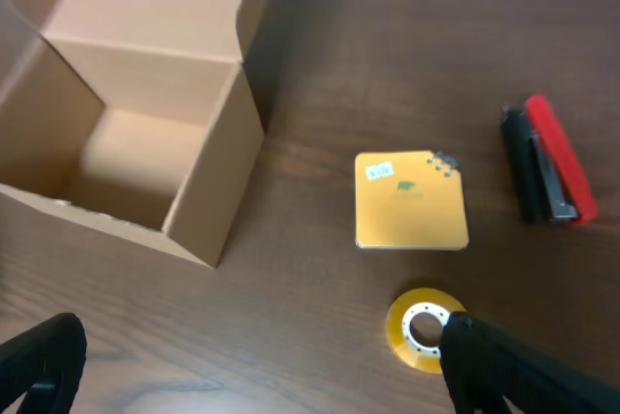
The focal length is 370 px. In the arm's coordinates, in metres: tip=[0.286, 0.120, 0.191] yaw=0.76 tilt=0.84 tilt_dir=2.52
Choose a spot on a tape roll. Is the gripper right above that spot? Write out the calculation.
Tape roll: at (425, 300)
Going straight down, the gripper lands at: (314, 355)
Error right in the picture ≈ 0.080 m
Error up in the picture ≈ 0.035 m
Picture right, in the arm's axes = (cos(yaw), sin(yaw)) = (cos(0.76), sin(0.76)) = (0.725, 0.689)
Picture up, in the arm's axes = (-sin(yaw), cos(yaw)) = (-0.689, 0.725)
Move = error right × picture right + error up × picture up = 0.080 × (0.725, 0.689) + 0.035 × (-0.689, 0.725) = (0.034, 0.080) m
Target = tip + move = (0.286, 0.120) + (0.034, 0.080) = (0.320, 0.200) m
Length of the move = √(0.034² + 0.080²) = 0.087 m
Lined up (within 0.02 m)? 0.087 ≥ 0.02, so no
